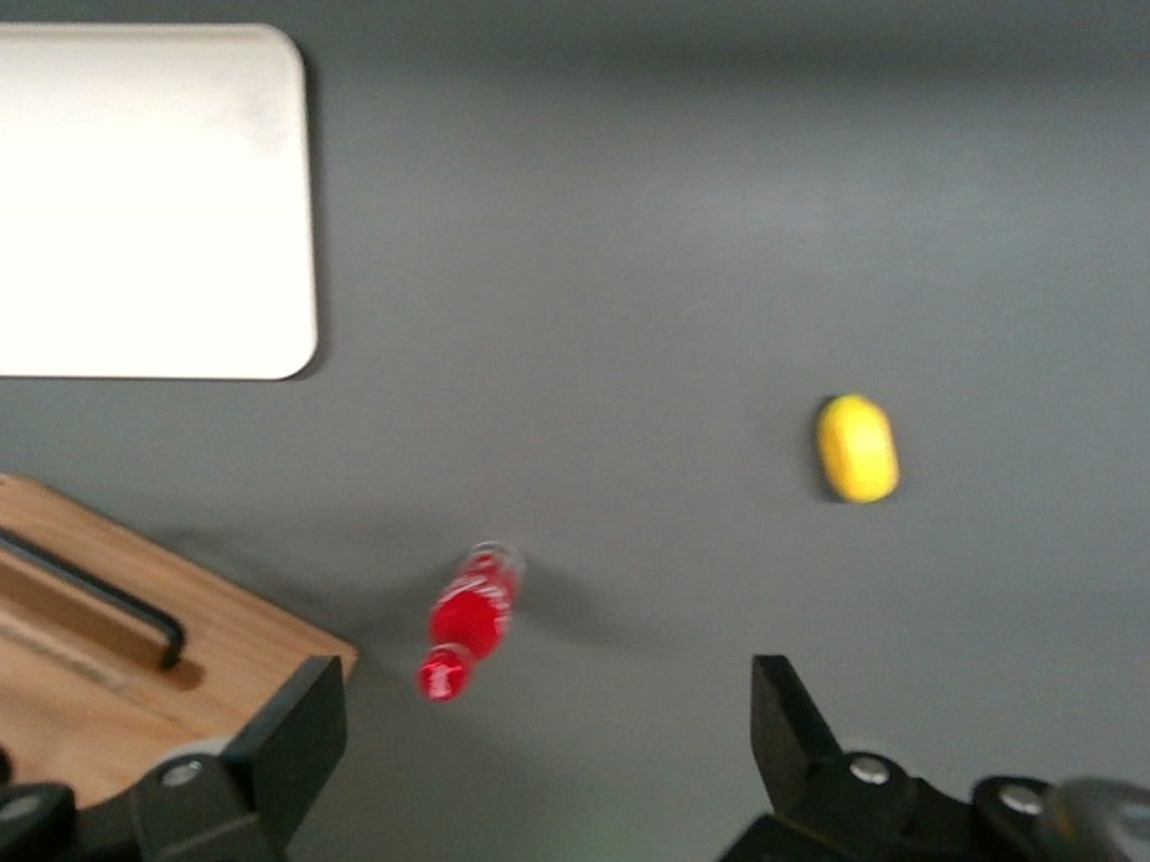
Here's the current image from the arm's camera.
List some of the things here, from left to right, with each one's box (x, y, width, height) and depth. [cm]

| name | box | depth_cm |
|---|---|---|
| white tray | [0, 25, 316, 354] | 54.9 |
| red soda bottle | [419, 541, 106, 159] | 46.3 |
| yellow lemon | [818, 393, 82, 110] | 51.8 |

